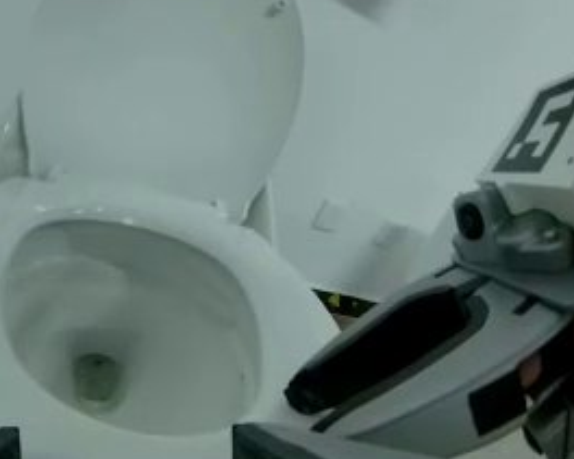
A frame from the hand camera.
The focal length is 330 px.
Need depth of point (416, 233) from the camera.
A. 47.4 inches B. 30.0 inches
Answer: A
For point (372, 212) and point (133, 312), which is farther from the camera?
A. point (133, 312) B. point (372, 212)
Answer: B
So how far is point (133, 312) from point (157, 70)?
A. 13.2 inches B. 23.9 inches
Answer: A
